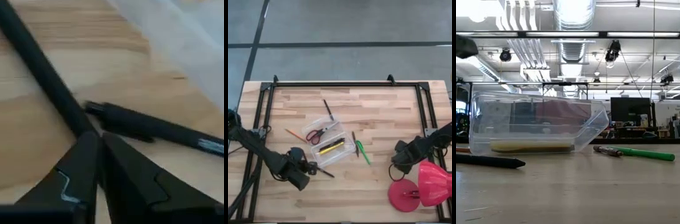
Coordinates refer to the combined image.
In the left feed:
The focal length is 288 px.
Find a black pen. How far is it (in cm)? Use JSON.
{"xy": [27, 57], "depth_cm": 13.6}
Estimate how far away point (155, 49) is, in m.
0.156
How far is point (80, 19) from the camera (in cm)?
14.5
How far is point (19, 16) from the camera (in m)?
0.137
